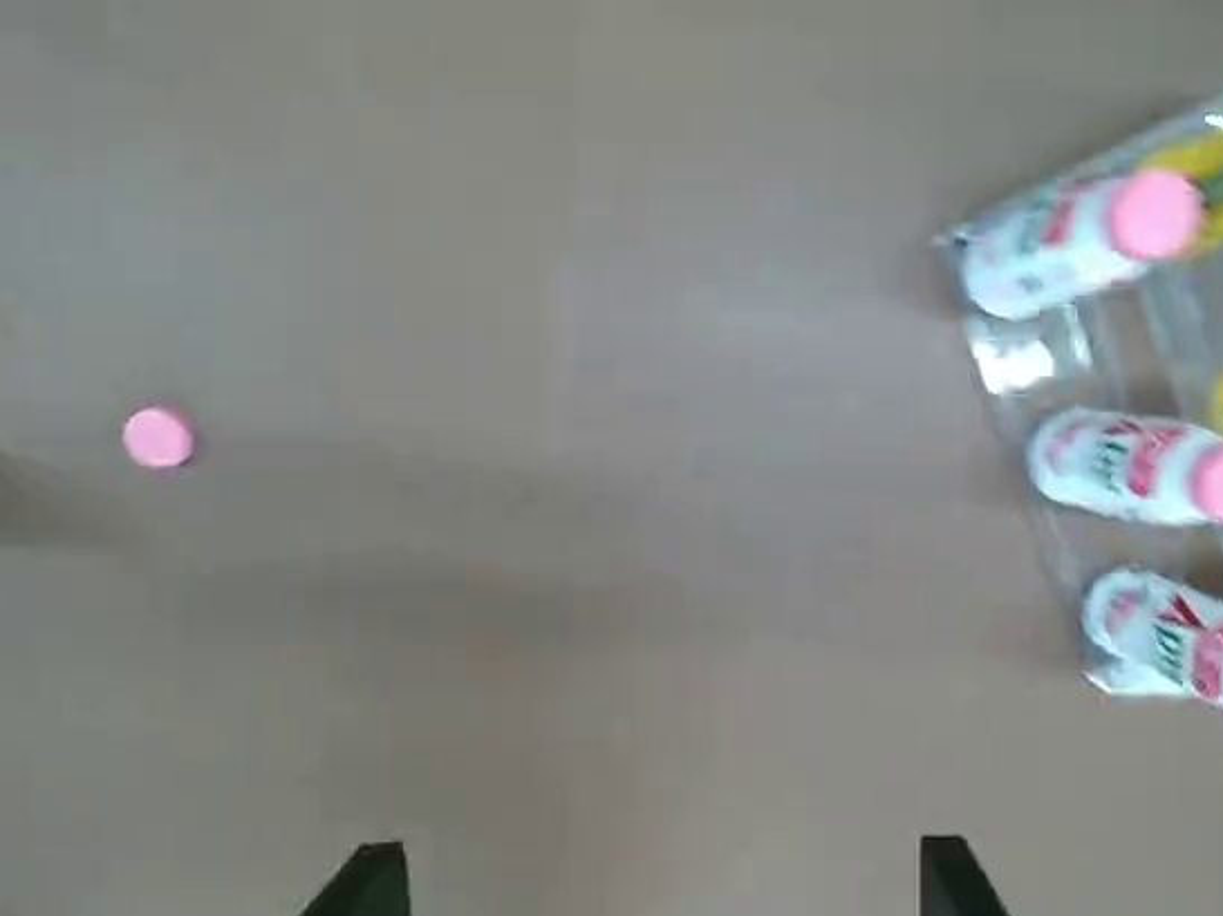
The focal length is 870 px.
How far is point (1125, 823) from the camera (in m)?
0.67
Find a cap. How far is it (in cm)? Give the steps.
Pixel: (155, 440)
Edge pixels: (122, 437), (195, 437)
Size in the image = 195 − 122 = 73 px
Actual size ≈ 5.0 cm
Depth = focal length × actual size / size in the image = 870 × 5.0 / 73 = 59.6 cm
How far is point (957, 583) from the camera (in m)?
0.63
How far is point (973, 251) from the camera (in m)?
0.56
